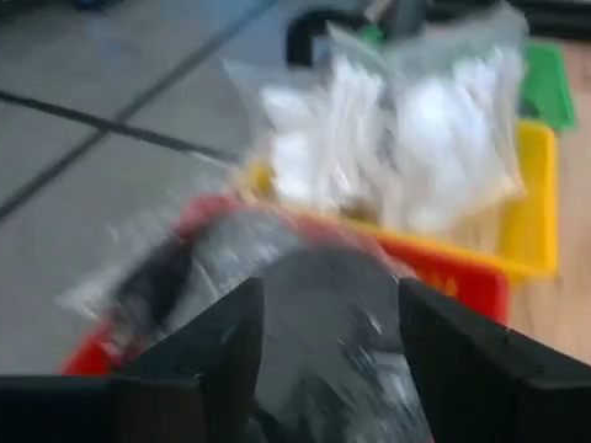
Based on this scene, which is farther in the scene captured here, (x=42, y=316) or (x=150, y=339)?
(x=42, y=316)

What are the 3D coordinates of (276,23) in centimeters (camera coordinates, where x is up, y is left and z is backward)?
(125.9, 12.0, -254.1)

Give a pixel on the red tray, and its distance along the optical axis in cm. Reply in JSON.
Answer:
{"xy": [464, 281], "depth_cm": 17.5}

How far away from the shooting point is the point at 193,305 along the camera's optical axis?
0.165m

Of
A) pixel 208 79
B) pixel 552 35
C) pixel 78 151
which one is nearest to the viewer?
pixel 552 35

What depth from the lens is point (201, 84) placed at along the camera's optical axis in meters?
2.082

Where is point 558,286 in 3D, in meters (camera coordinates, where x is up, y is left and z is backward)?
(-0.037, -0.151, -0.225)

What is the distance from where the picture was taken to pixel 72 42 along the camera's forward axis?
253.5cm

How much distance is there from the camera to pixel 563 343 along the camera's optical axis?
0.202 m

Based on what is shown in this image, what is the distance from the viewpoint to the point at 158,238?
6.43 inches

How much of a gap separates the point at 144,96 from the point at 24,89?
2.369ft

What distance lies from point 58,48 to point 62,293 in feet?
6.263

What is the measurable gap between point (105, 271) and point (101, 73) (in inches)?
97.06

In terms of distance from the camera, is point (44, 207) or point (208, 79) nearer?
point (44, 207)

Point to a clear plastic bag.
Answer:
(317, 332)

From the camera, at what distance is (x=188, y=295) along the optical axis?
0.538 feet

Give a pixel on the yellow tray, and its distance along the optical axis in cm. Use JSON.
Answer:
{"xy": [538, 209], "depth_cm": 19.6}

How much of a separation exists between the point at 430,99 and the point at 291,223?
0.285 ft

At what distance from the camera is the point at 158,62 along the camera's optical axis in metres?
2.277

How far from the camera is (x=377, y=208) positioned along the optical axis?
0.200 m
